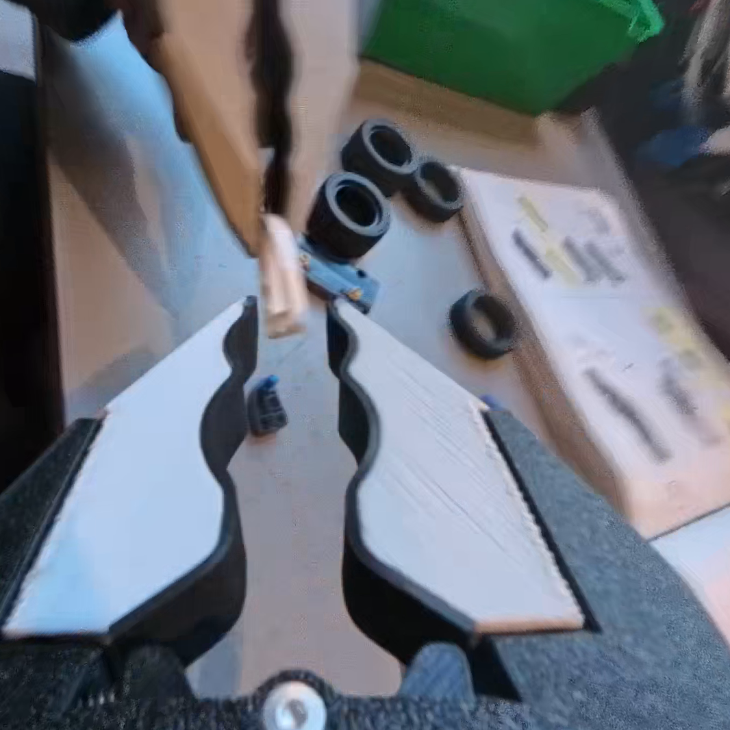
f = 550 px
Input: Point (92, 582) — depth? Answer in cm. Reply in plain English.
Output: Its depth is about 6.4 centimetres.
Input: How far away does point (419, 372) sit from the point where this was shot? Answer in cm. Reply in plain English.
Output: Its depth is about 11.0 centimetres.
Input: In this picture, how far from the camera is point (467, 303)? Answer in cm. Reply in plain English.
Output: Approximately 32.5 centimetres.
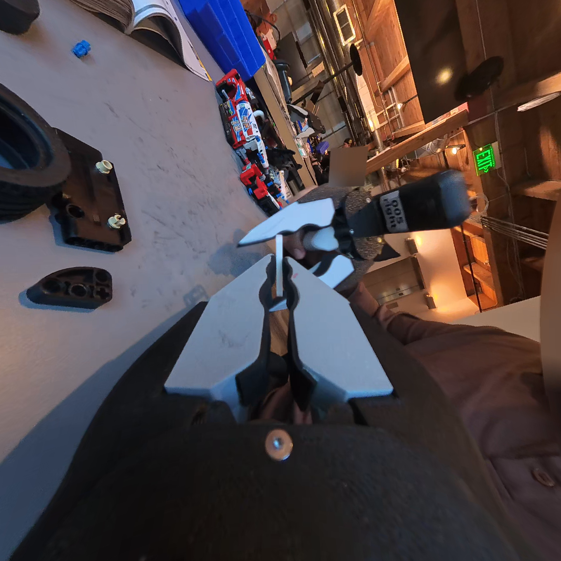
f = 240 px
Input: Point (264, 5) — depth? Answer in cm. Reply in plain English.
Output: Its depth is about 300.4 centimetres.
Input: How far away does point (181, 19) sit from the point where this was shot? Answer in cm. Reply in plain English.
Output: Its depth is about 41.9 centimetres.
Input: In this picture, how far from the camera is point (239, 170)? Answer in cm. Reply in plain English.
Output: Approximately 37.3 centimetres.
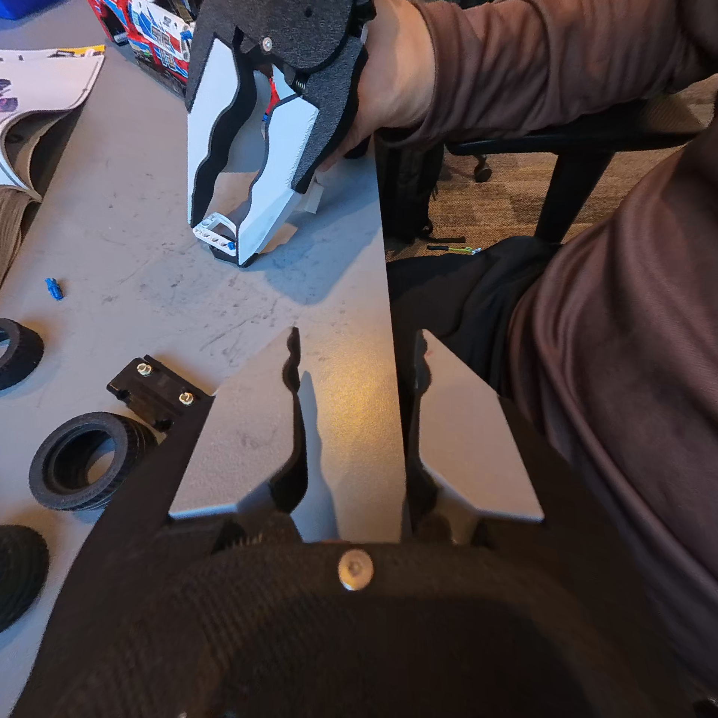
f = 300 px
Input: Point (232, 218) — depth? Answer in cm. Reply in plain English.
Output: Its depth is about 23.1 centimetres.
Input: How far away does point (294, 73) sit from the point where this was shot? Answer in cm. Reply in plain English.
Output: Its depth is about 15.5 centimetres.
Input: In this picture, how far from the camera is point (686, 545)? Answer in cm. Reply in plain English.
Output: Approximately 14.4 centimetres.
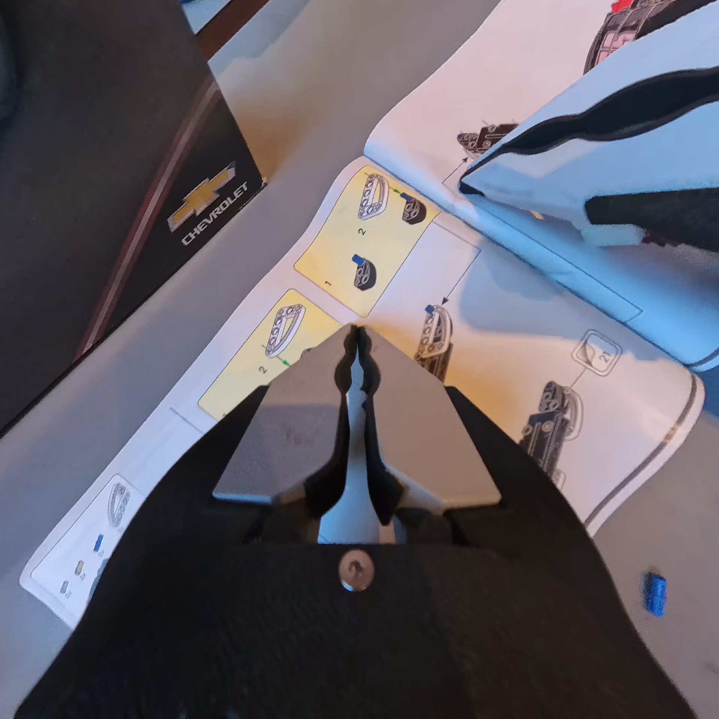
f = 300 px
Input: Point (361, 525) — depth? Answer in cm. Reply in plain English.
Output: Its depth is about 13.9 centimetres.
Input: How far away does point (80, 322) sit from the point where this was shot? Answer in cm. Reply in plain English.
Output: Its depth is about 14.6 centimetres.
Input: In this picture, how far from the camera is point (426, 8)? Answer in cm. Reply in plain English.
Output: Approximately 18.1 centimetres.
